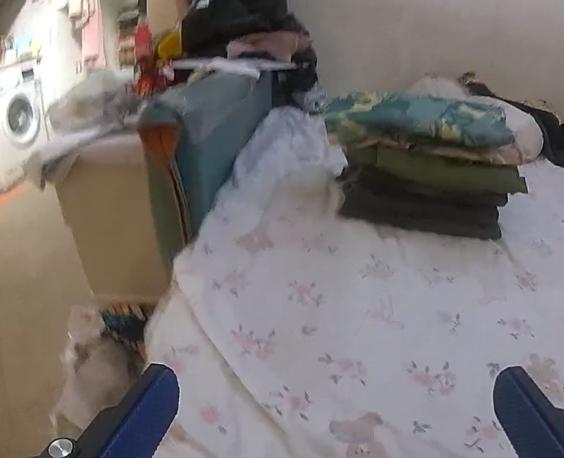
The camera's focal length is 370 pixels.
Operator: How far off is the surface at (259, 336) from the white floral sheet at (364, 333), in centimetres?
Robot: Roughly 12.0 centimeters
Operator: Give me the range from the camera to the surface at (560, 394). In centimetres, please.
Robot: Roughly 30.2 centimeters
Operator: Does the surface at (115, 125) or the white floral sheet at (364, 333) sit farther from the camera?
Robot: The surface at (115, 125)
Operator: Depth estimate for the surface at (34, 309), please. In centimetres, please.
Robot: Roughly 114.6 centimeters
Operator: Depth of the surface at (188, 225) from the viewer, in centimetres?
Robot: Roughly 53.1 centimeters
